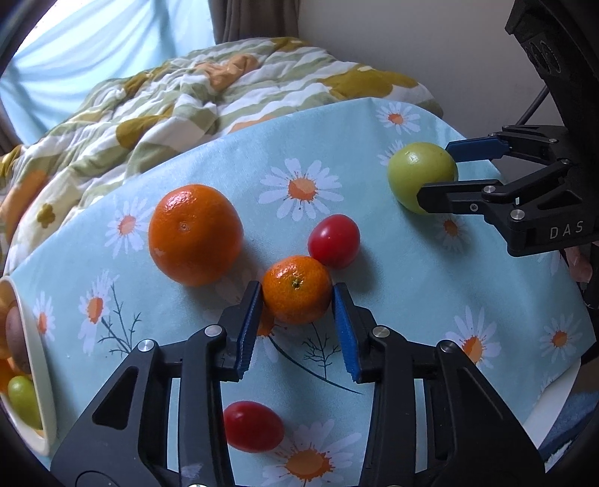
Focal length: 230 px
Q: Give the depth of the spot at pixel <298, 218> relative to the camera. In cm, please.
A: The camera is separated from the spot at pixel <298, 218> by 15.9 centimetres.
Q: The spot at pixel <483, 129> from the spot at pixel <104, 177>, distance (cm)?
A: Straight-line distance, the spot at pixel <483, 129> to the spot at pixel <104, 177>: 106.4 centimetres.
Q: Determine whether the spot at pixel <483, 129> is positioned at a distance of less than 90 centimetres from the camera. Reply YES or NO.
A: YES
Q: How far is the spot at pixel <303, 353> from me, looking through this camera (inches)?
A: In camera coordinates, the spot at pixel <303, 353> has a depth of 4.7 inches.
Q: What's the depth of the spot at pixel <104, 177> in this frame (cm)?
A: Measured from the camera, the spot at pixel <104, 177> is 40.6 centimetres away.
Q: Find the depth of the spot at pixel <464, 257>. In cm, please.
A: The estimated depth of the spot at pixel <464, 257> from the camera is 14.8 centimetres.
